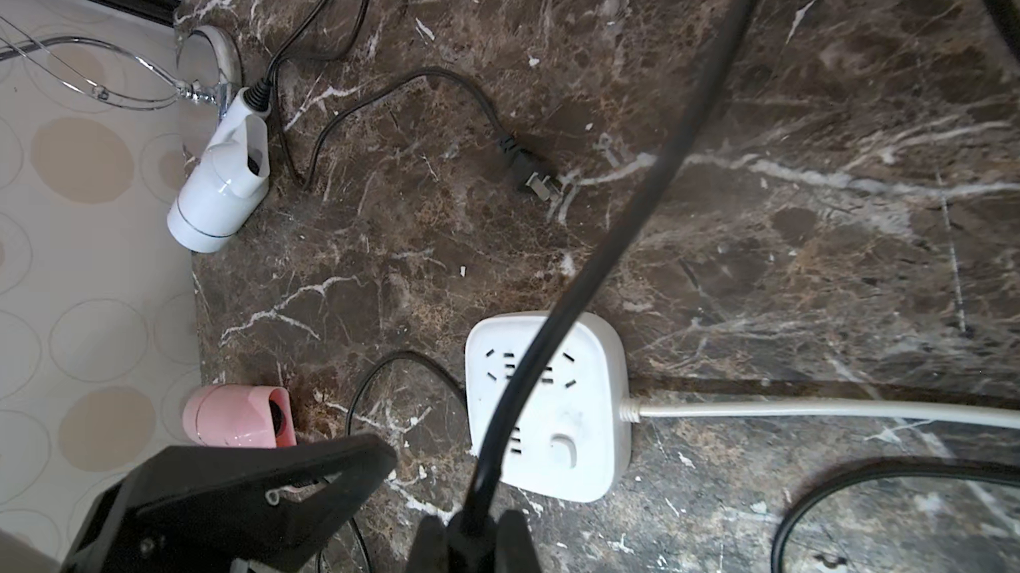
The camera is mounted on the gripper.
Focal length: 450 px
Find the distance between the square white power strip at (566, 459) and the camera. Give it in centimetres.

24.4 cm

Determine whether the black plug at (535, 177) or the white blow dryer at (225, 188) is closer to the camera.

The black plug

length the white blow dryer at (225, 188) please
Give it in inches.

6.5 in

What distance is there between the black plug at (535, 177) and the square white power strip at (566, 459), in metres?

0.149 m

